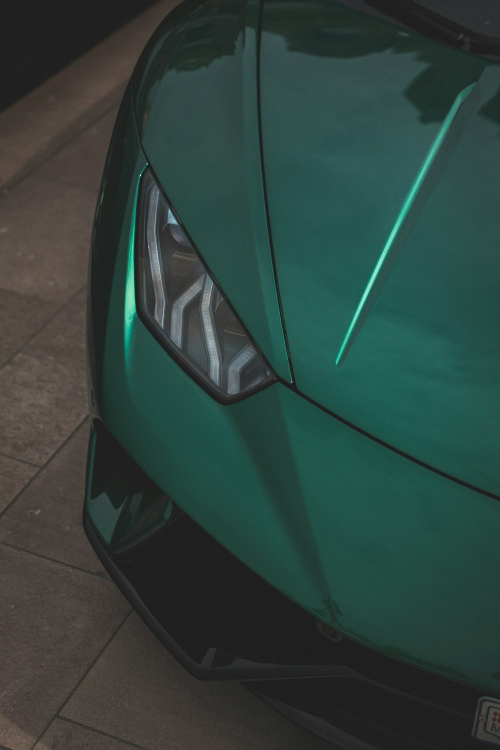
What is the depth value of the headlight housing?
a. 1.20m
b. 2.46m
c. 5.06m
b. 2.46m
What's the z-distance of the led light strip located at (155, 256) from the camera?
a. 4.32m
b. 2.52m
b. 2.52m
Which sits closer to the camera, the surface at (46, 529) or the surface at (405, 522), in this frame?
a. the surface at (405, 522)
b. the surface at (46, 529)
a. the surface at (405, 522)
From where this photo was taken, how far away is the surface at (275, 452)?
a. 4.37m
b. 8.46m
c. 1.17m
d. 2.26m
d. 2.26m
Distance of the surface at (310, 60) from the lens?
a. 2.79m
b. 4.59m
a. 2.79m
